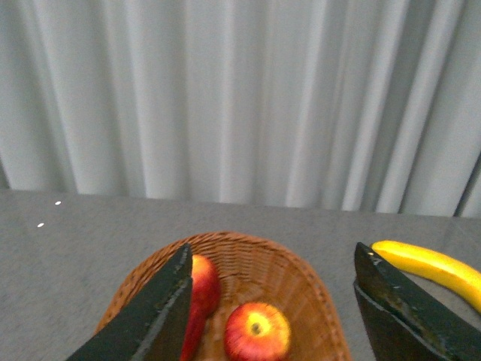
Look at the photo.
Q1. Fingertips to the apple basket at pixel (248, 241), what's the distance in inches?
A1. 12.4 inches.

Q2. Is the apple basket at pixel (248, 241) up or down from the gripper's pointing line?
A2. Down.

